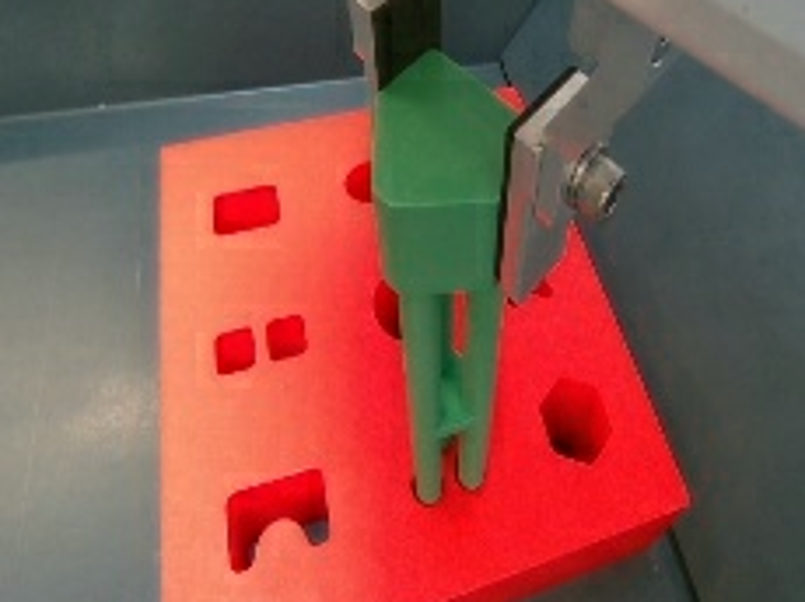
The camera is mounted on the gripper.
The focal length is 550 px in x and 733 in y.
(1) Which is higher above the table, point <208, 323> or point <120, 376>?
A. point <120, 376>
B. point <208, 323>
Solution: B. point <208, 323>
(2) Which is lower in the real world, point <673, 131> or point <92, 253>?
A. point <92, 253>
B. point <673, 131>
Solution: A. point <92, 253>
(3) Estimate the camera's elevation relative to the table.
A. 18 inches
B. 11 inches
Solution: B. 11 inches
